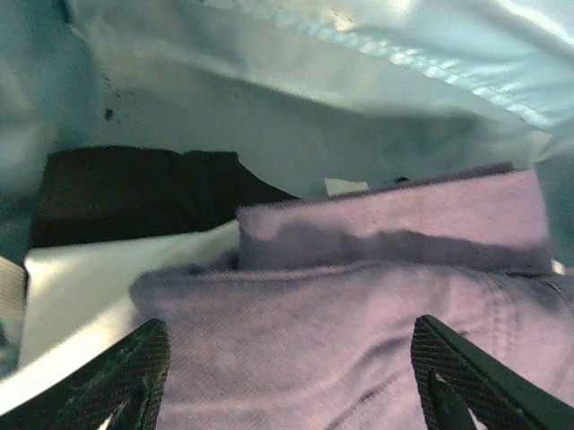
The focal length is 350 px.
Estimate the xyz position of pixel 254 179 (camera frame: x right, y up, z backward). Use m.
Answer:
(-0.020, 0.020, -0.199)

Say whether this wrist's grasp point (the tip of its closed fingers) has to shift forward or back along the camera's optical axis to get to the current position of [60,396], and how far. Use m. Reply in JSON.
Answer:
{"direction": "back", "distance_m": 0.038}

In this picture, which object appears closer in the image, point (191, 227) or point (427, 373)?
point (427, 373)

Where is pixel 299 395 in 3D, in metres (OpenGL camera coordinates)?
(0.004, -0.067, -0.130)

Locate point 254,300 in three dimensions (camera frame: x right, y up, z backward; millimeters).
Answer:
(-13, -31, -130)

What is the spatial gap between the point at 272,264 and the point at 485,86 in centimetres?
18.1

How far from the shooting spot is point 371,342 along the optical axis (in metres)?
0.148

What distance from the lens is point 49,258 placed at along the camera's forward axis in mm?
129

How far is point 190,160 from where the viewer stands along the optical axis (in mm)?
176

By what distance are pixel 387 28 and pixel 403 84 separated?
56 millimetres

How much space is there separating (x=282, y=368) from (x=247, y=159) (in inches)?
5.12

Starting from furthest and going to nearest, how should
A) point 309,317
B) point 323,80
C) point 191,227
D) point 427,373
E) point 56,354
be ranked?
point 323,80, point 191,227, point 309,317, point 56,354, point 427,373

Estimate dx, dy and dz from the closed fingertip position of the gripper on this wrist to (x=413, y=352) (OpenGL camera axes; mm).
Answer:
(34, -5, 0)

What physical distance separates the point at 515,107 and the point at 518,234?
0.304 feet

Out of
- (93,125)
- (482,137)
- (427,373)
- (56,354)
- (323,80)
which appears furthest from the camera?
(482,137)

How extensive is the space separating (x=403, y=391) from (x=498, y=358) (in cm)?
5.1

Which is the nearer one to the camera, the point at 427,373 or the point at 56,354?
the point at 427,373

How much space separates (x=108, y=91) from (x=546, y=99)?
10.60 inches

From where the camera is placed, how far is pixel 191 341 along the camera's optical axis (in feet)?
0.395

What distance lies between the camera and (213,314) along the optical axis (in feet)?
0.407

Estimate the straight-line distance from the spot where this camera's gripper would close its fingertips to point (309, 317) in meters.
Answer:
0.043

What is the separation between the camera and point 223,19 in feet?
0.543

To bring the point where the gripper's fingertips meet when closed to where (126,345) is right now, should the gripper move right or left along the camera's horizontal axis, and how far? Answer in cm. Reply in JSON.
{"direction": "left", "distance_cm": 3.6}

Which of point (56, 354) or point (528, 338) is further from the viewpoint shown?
point (528, 338)

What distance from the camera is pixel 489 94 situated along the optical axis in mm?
225

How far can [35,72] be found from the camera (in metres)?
0.146

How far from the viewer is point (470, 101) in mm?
233
